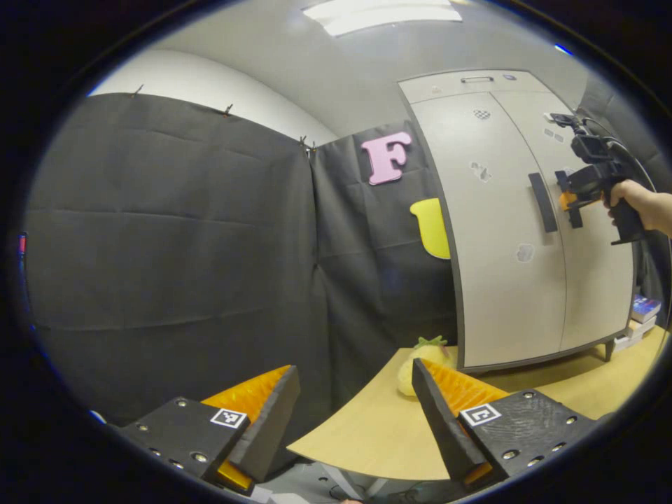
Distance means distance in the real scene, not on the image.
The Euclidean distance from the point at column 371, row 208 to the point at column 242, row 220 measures 63.3 cm.
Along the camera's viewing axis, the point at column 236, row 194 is 87.8 cm out.
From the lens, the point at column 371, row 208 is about 112.4 cm away.
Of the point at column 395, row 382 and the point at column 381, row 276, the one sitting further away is the point at column 381, row 276.
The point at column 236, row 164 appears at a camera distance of 89.5 cm.
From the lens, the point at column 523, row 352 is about 34.7 cm away.
